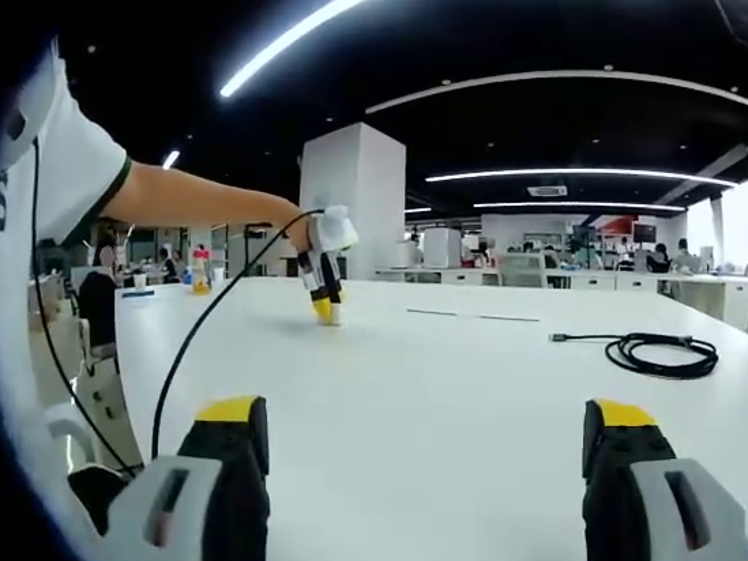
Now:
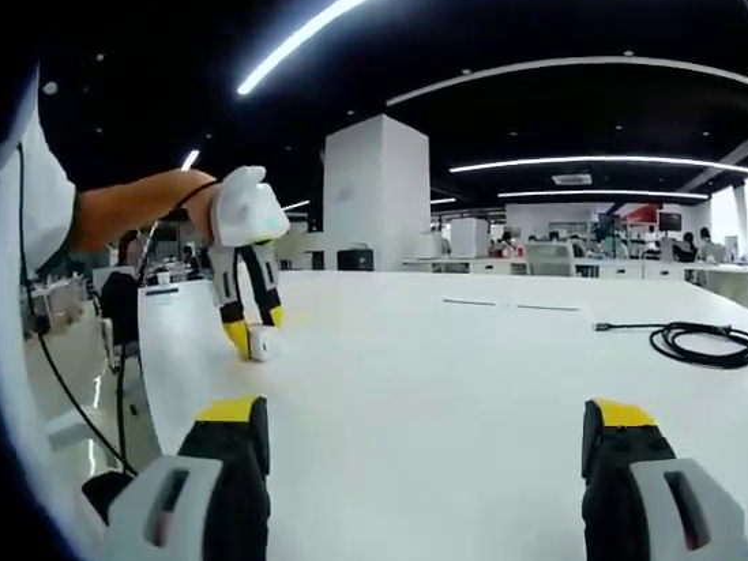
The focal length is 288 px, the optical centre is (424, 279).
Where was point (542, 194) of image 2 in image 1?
[518, 204]
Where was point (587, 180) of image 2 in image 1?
[563, 192]
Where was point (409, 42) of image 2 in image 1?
[391, 51]
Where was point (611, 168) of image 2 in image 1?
[587, 180]
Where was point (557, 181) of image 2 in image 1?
[533, 193]
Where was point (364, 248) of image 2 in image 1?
[337, 256]
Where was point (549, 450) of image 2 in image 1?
[484, 454]
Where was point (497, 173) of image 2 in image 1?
[474, 183]
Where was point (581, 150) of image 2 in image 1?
[558, 162]
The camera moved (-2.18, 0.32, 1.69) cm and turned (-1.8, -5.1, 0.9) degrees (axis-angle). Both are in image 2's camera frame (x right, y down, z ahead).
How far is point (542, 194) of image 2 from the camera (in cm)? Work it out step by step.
In image 1: (518, 204)
Lens distortion: too large to triangulate
Depth: about 540.2 cm
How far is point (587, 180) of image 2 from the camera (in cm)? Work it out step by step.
In image 1: (563, 192)
Lens distortion: too large to triangulate
Depth: about 476.4 cm
